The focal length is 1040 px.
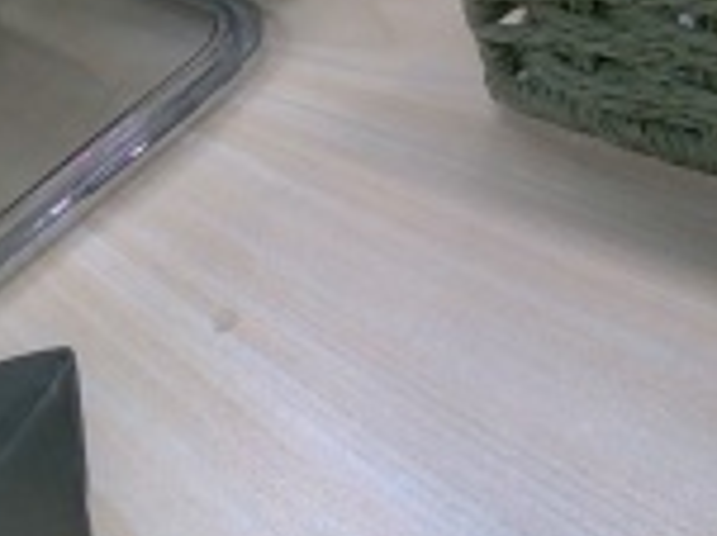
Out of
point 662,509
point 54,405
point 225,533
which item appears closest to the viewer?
point 54,405

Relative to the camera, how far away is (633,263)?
18.6 cm

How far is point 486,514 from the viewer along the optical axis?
0.526 ft

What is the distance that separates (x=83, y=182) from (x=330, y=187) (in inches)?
2.76

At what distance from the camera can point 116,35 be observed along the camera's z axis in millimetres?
321

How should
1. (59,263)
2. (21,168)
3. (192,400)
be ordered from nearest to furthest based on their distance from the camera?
(192,400) < (59,263) < (21,168)

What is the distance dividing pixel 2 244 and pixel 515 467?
15.0 cm

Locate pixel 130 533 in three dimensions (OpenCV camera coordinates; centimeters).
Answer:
(-4.1, 4.8, 18.4)

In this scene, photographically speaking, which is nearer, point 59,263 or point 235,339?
point 235,339

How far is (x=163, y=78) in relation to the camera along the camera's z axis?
292 millimetres

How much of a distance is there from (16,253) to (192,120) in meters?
0.057

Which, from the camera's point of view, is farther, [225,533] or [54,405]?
[225,533]

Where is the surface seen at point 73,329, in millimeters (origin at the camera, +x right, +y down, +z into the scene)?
(-64, 14, 231)

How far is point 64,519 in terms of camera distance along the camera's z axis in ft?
0.304

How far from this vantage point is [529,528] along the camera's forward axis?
0.156 meters

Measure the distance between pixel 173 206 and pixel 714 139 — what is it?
0.126 m

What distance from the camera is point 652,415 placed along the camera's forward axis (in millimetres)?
162

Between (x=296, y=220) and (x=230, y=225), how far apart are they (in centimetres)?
1.7

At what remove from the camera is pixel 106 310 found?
232 millimetres

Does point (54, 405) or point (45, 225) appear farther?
point (45, 225)

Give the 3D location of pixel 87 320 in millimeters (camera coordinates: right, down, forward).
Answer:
(-60, 12, 231)

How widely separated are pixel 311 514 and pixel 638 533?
0.179 ft

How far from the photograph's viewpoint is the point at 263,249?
0.227m
